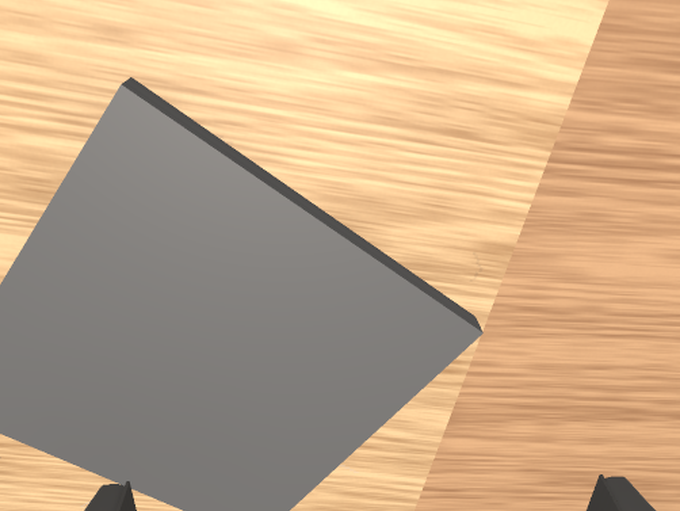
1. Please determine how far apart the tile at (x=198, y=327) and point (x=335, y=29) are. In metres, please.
0.071 m
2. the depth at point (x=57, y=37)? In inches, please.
3.9 in
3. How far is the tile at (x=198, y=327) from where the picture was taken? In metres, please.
0.126 m
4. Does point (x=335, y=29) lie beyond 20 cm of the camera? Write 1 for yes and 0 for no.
0
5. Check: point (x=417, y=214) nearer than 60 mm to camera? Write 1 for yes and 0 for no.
0
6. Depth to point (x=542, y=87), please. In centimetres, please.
11.1 cm
